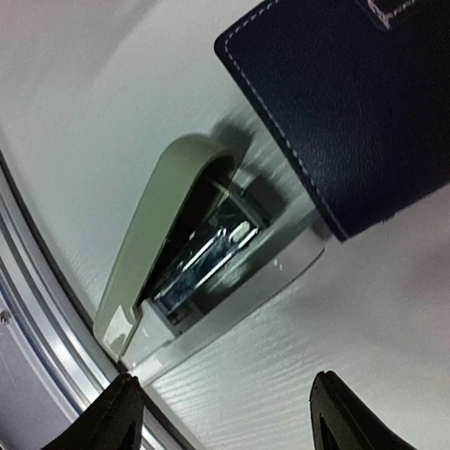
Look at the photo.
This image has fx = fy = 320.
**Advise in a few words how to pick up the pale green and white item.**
Grip its sides gently

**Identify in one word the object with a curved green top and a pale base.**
Stapler

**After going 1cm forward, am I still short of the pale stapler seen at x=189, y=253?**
Yes.

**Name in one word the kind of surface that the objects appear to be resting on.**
Table

